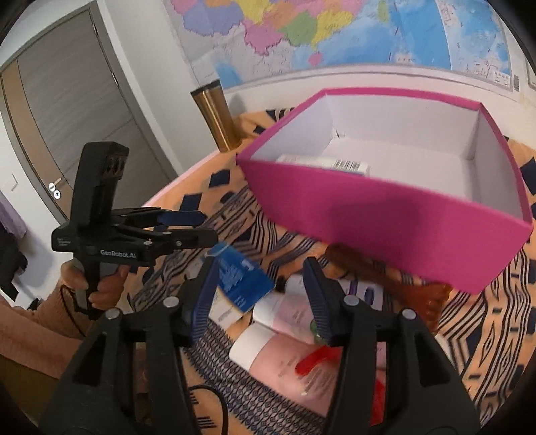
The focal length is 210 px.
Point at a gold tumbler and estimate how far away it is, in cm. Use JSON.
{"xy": [209, 97], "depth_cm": 44.2}
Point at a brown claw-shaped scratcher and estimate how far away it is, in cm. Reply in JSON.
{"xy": [423, 296], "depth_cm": 12.5}
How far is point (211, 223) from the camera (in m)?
0.326
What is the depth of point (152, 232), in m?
0.164
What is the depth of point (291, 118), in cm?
27.2
